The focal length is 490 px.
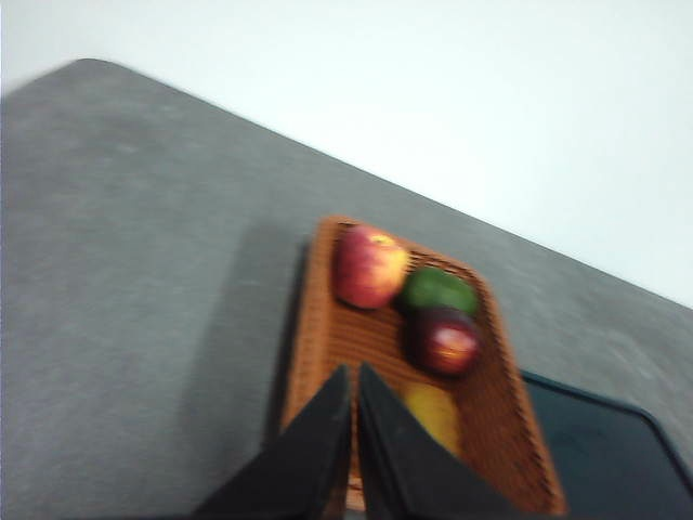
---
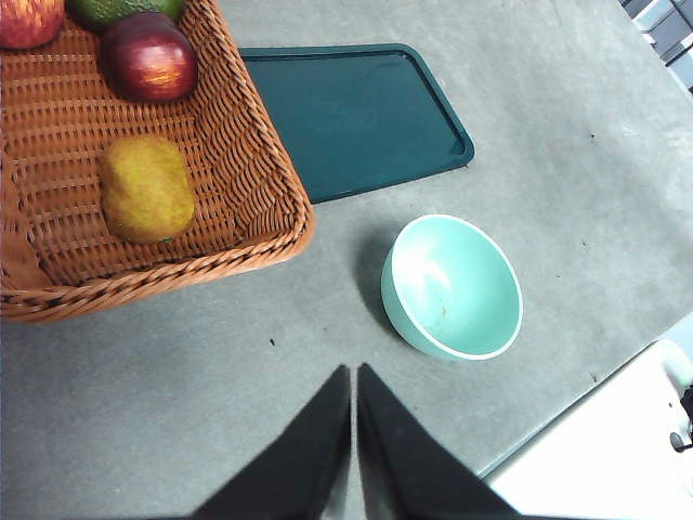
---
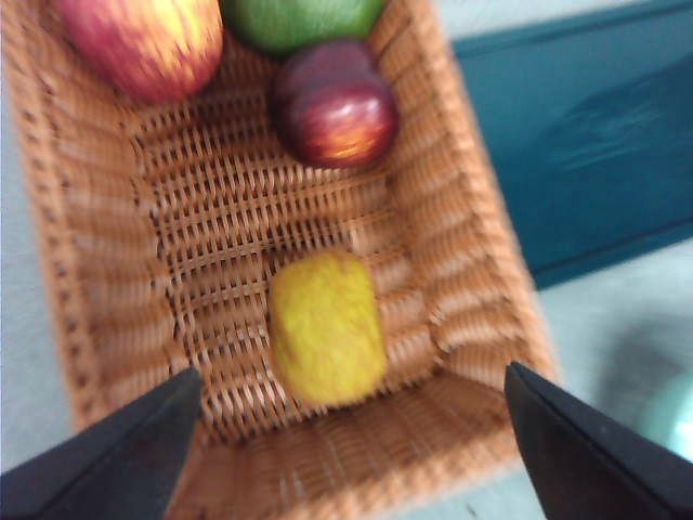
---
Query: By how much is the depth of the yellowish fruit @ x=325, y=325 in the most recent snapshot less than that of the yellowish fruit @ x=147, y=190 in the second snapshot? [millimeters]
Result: 85 mm.
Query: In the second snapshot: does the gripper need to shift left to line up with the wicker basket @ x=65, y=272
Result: Yep.
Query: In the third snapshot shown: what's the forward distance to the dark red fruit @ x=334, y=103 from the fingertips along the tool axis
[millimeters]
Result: 132 mm.
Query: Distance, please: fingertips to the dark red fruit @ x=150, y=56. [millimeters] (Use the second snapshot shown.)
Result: 304 mm.
